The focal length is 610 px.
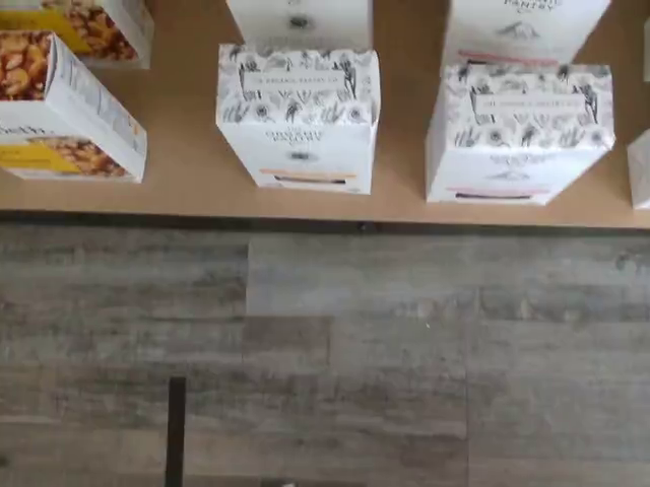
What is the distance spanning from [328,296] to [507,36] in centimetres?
32.4

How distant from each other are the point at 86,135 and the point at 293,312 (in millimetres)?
288

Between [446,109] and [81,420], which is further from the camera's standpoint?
[81,420]

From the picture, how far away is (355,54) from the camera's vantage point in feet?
1.498

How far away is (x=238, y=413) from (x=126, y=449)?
12.8 cm

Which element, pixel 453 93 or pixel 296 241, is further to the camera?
pixel 296 241

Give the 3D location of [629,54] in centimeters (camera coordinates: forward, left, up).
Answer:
(65.0, -31.2, 21.1)

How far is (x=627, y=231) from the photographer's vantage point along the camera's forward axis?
2.233ft

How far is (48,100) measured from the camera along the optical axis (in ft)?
1.505

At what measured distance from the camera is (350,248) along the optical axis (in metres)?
0.700

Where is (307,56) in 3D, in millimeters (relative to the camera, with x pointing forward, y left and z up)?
(461, 20, 149)

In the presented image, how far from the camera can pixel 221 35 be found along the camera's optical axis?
678 millimetres

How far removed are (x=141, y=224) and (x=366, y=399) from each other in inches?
12.86

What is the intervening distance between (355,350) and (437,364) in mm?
90

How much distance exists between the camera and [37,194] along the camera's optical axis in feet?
2.150

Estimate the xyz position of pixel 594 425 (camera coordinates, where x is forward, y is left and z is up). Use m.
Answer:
(0.647, -0.273, -0.179)

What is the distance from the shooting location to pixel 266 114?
18.19 inches

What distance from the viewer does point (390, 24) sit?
26.44 inches

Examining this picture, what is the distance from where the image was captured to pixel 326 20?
0.542 metres

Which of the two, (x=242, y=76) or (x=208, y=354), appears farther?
(x=208, y=354)

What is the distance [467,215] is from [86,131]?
36.5 cm
